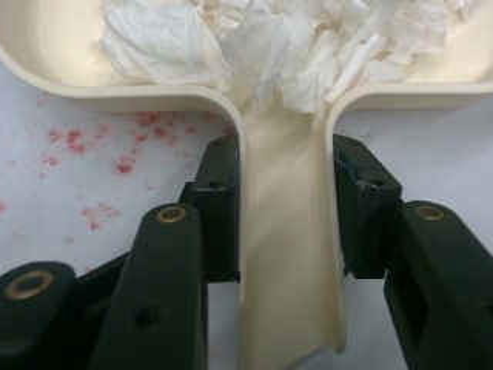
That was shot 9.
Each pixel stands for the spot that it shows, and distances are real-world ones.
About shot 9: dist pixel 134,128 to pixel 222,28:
5 centimeters.
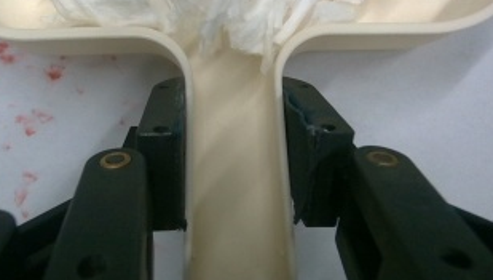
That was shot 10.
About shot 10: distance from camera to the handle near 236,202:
9 centimeters.
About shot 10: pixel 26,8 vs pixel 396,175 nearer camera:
Pixel 396,175.
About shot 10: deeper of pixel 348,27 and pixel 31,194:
Pixel 31,194.
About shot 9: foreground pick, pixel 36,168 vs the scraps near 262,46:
The scraps near 262,46.
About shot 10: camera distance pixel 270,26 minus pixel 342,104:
-3 centimeters.
